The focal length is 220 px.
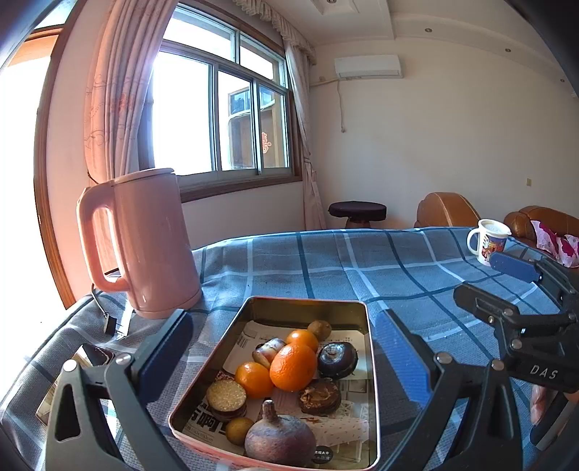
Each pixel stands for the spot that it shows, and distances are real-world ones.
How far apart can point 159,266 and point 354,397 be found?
313 millimetres

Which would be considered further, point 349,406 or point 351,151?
point 351,151

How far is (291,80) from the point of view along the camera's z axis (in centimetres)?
187.8

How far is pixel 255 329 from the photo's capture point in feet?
0.905

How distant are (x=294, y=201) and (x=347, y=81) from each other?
1.661 m

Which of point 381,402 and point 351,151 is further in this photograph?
point 351,151

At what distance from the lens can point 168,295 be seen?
312mm

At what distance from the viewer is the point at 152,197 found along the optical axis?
0.275 metres

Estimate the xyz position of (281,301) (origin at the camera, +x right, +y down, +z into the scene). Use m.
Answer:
(-0.002, 0.067, 0.274)

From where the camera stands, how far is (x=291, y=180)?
2.225 metres

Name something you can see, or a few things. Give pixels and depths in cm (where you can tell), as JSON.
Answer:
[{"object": "brownish pomegranate-like fruit", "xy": [279, 440]}, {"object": "pink electric kettle", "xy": [144, 242], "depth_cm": 28.2}, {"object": "metal tin tray", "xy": [308, 302], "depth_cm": 26.5}]

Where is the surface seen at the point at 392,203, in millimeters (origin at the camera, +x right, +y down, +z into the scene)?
(1267, -516, 2303)

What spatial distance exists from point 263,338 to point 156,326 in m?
0.168

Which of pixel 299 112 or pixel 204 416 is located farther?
pixel 299 112

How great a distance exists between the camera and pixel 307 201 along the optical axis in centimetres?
249.0

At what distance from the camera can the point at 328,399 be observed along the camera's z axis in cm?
15.5

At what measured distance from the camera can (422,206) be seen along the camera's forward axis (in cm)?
173.7

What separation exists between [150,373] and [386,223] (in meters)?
2.689
